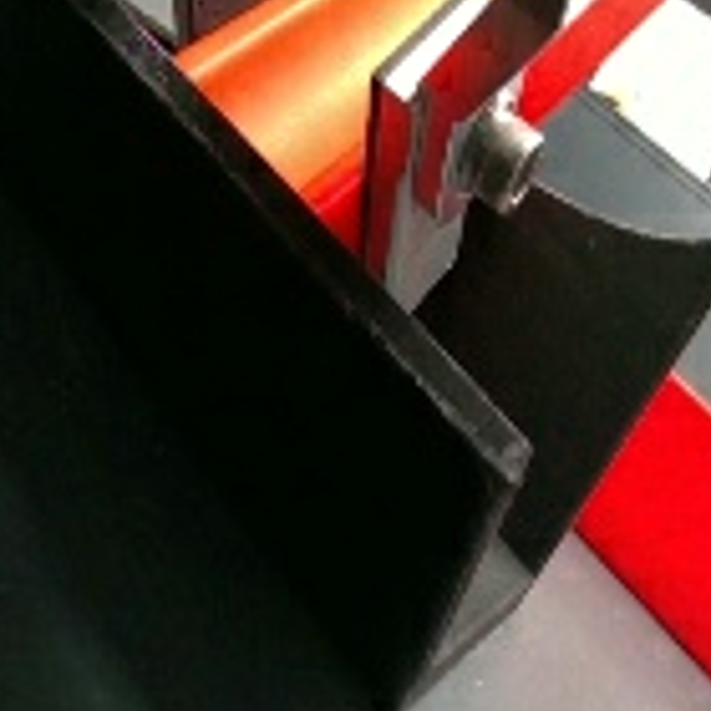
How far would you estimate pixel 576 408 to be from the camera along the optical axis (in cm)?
17.1

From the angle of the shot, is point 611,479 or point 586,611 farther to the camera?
point 611,479

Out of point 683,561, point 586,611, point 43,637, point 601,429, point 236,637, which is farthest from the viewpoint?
point 683,561

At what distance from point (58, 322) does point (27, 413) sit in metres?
0.025

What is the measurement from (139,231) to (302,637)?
4.8 cm

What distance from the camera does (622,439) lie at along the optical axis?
6.66 inches

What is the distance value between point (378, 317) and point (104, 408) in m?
0.050

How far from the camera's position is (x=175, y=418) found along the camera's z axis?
12.2cm

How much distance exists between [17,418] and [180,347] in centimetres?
2.5

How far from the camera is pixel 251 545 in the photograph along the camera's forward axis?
0.116 metres

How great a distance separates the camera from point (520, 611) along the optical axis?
0.588 ft

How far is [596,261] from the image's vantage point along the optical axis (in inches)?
6.72

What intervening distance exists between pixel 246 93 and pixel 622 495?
18.8 centimetres

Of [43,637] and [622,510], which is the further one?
[622,510]

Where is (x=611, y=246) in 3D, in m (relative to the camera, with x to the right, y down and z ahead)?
(0.053, -0.017, 0.170)

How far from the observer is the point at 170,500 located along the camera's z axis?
11.0 cm

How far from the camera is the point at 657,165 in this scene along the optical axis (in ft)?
1.935

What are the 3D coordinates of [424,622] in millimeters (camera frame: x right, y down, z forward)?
(8, 24, 95)

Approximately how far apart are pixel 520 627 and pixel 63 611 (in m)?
0.115

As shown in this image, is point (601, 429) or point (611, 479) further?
point (611, 479)

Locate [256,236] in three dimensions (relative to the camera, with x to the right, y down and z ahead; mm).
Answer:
(-12, -10, 91)

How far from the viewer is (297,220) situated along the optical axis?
0.294 ft

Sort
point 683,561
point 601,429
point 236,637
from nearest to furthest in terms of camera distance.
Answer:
point 236,637
point 601,429
point 683,561
